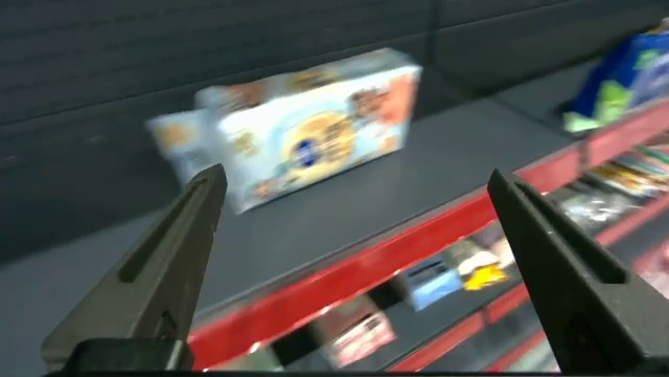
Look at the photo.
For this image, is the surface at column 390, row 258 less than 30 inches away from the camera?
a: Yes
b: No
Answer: a
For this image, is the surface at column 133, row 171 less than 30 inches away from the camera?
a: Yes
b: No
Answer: a
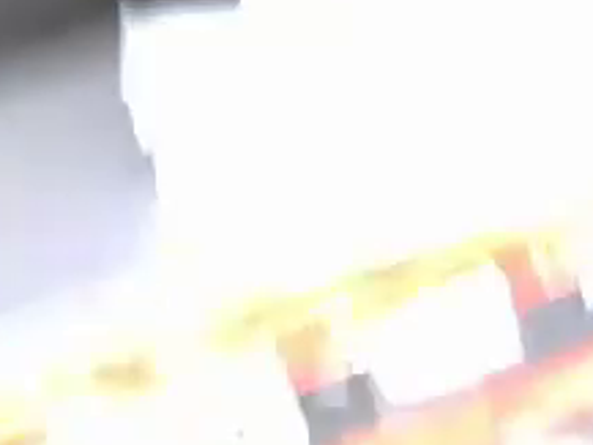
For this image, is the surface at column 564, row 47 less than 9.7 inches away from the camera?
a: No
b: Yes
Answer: a
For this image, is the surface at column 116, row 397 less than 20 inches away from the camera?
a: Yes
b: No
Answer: a
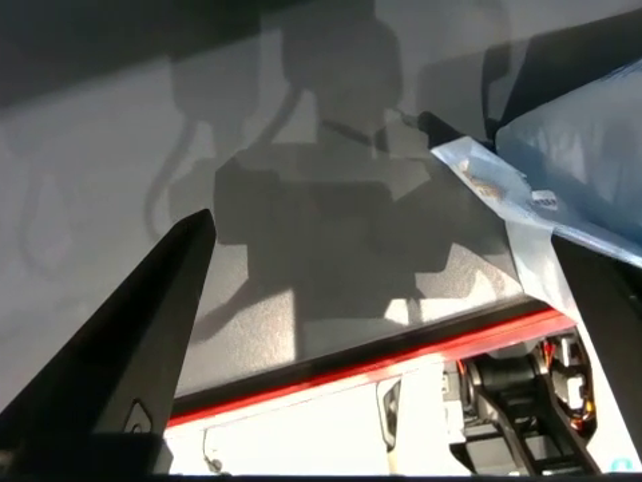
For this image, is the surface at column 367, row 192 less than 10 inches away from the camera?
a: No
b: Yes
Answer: b
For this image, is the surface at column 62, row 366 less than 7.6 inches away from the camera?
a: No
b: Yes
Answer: b
